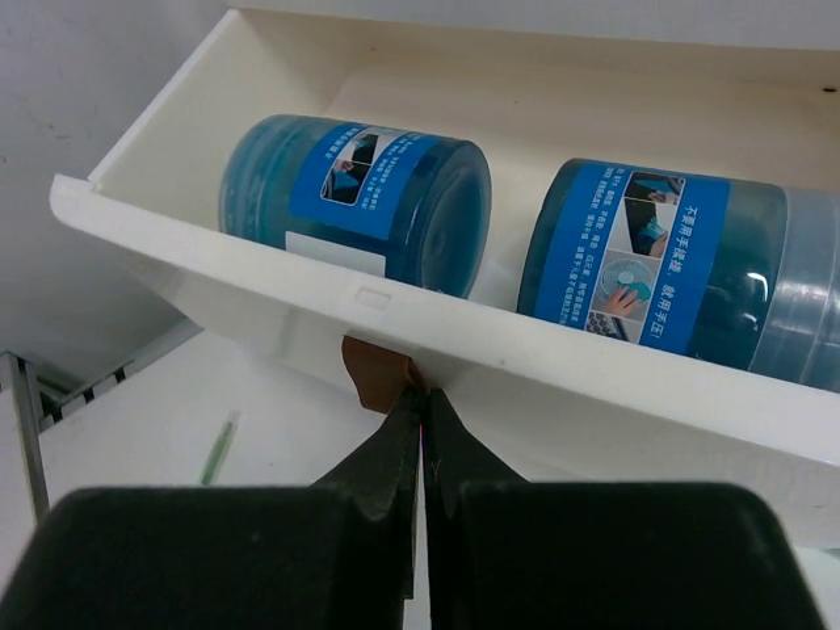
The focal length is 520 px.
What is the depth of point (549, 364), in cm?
10.2
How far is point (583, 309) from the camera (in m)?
0.11
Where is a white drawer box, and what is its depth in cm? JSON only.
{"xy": [587, 406], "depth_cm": 10.4}
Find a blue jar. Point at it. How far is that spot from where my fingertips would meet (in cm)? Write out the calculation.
Where the fingertips would meet: at (419, 399), depth ≈ 14.9 cm
Blue jar: at (386, 202), depth ≈ 13.1 cm
Forward = object depth − fingertip depth = 13.1 − 14.9 = -1.8 cm
Right of the fingertips ≈ -0.8 cm
Down from the fingertips ≈ -5.3 cm
Total distance = √(forward² + right² + down²) = √((-1.8)² + (-0.8)² + (-5.3)²) = 5.7 cm
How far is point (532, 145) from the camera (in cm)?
20.0
